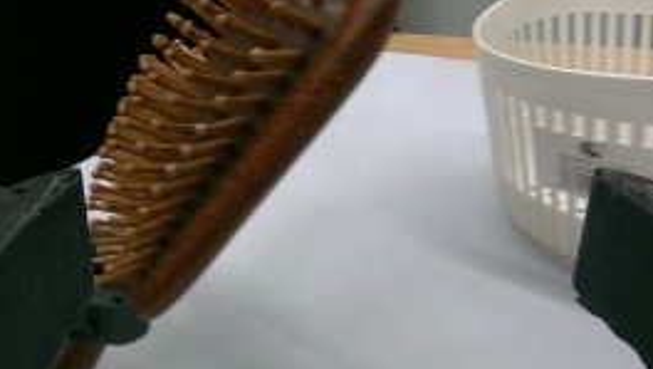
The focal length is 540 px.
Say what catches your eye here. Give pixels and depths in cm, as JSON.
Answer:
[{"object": "basket", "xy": [651, 107], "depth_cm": 19.0}, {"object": "brush", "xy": [256, 92], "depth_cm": 13.6}]

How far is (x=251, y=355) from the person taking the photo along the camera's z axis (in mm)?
252

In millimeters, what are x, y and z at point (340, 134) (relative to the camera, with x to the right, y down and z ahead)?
(10, -39, 421)

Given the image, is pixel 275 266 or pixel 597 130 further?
pixel 275 266

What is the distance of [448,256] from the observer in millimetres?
281

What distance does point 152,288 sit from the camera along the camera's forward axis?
0.148 meters

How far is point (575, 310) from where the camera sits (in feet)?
0.782

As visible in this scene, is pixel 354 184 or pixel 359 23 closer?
pixel 359 23

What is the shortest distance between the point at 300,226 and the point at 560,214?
14.6 centimetres

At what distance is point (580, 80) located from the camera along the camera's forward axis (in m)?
0.201

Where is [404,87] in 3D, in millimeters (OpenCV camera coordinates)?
(66, -84, 469)

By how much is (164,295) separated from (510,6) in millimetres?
237

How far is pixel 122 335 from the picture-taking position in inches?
7.46

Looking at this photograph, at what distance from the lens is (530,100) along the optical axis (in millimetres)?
225

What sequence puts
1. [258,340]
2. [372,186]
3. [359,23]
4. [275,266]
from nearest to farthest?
1. [359,23]
2. [258,340]
3. [275,266]
4. [372,186]

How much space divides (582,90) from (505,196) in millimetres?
93

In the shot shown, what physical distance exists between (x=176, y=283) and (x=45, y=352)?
71 millimetres

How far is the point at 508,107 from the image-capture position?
0.241 m
